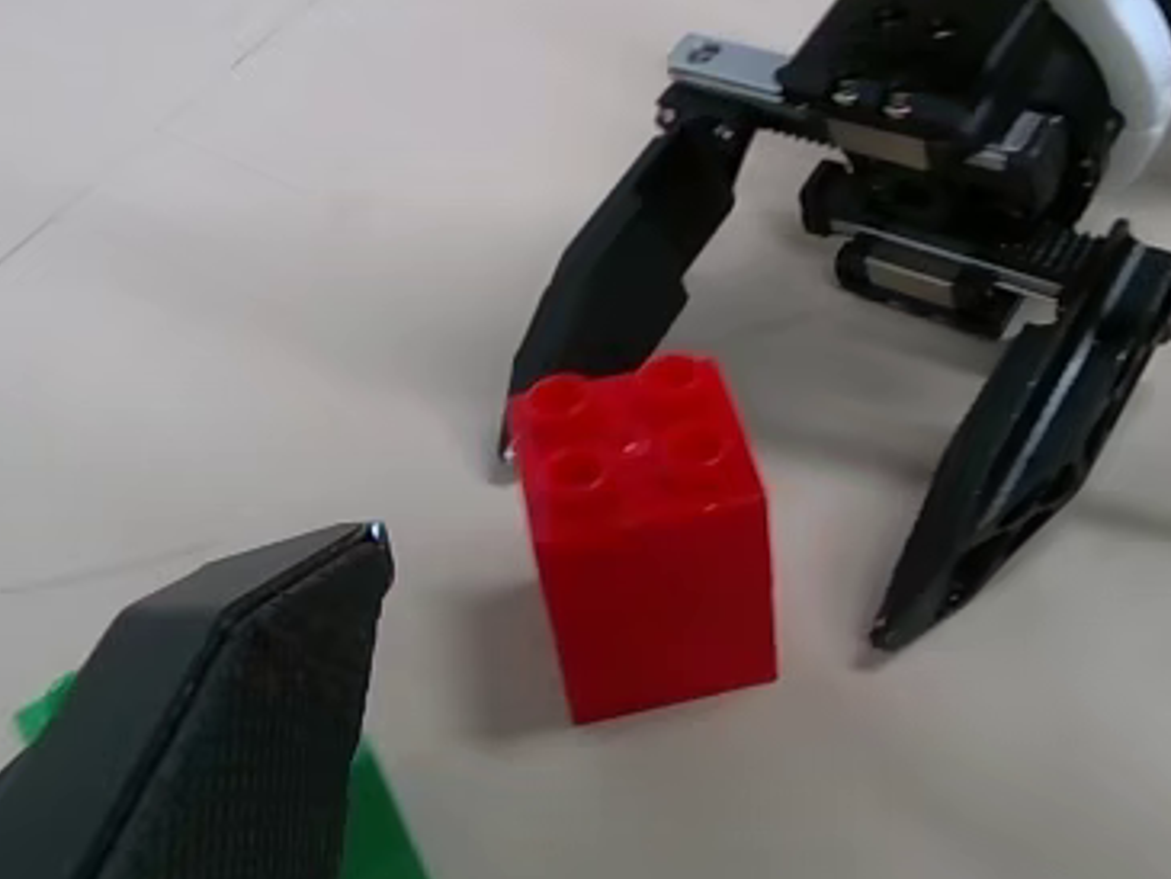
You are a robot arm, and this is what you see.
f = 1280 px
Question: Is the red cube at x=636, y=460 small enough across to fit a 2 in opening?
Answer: Yes.

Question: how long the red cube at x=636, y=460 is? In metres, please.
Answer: 0.046 m.

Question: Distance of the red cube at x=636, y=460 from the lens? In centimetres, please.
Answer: 16.1 cm.

